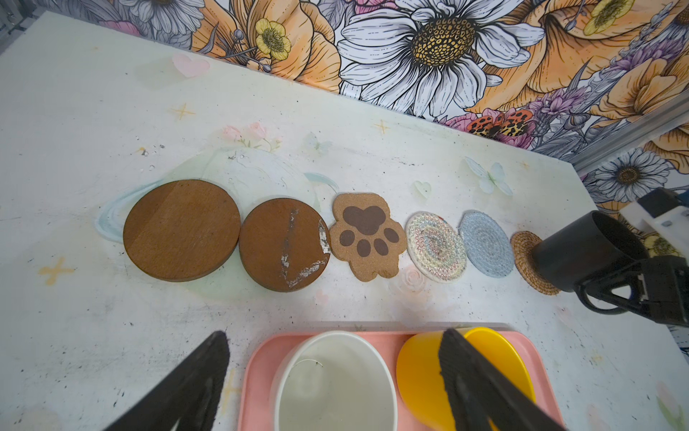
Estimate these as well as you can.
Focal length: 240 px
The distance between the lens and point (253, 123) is 15 inches.
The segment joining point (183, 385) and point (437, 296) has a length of 13 inches.
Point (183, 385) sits 3 inches from the camera.
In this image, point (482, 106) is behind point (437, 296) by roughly 8 inches.
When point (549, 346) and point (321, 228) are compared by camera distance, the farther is point (549, 346).
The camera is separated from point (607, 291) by 13 inches.
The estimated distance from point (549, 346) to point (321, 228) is 15 inches.
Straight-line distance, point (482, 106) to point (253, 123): 19 inches.
